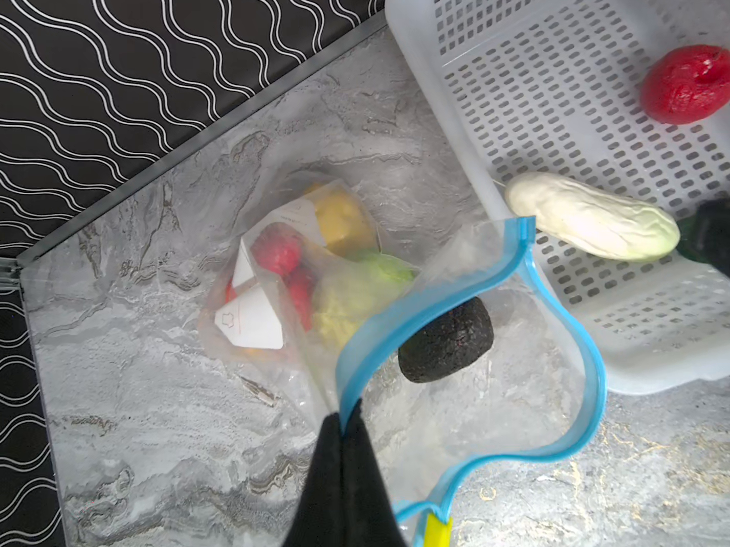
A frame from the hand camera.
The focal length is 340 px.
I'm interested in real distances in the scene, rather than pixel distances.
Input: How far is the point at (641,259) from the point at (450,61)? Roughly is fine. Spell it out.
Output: Twenty-five centimetres
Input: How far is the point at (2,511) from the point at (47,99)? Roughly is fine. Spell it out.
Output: Forty-seven centimetres
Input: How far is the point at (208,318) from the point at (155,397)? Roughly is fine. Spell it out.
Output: Eleven centimetres
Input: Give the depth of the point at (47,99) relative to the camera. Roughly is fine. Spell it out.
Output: Thirty-three centimetres
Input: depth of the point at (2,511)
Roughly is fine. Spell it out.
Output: Forty-two centimetres
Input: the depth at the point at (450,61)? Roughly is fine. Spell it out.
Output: Thirty-six centimetres
